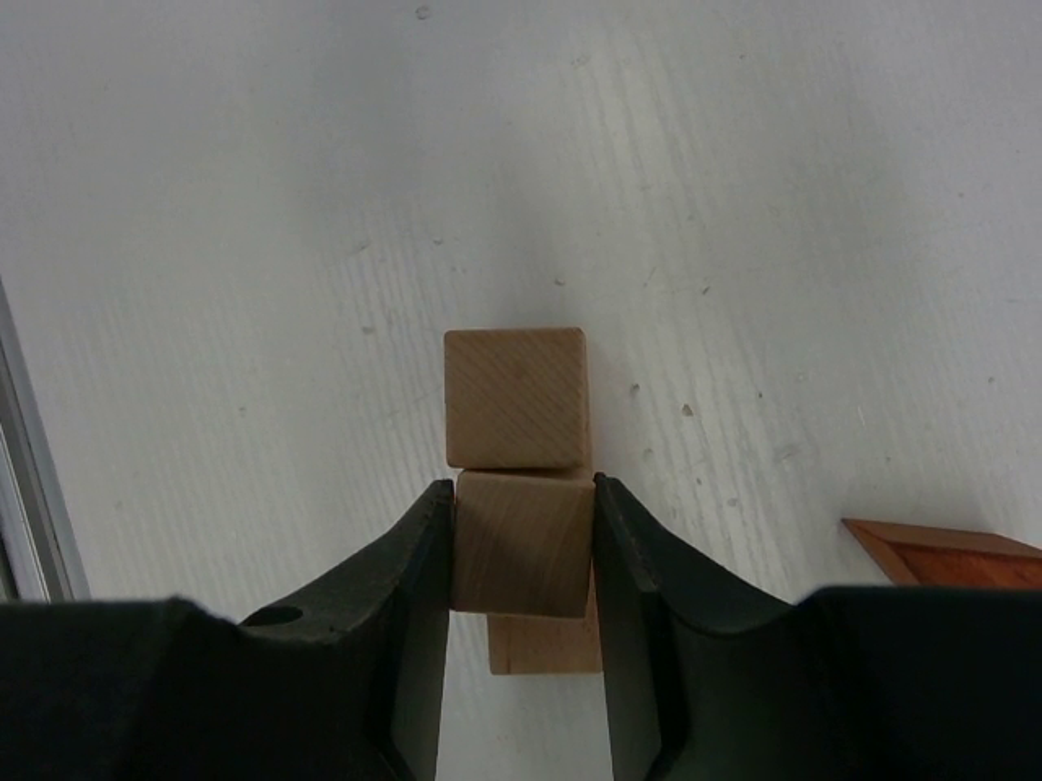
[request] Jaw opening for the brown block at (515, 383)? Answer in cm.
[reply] 3.2 centimeters
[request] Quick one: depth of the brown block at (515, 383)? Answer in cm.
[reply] 14.4 centimeters
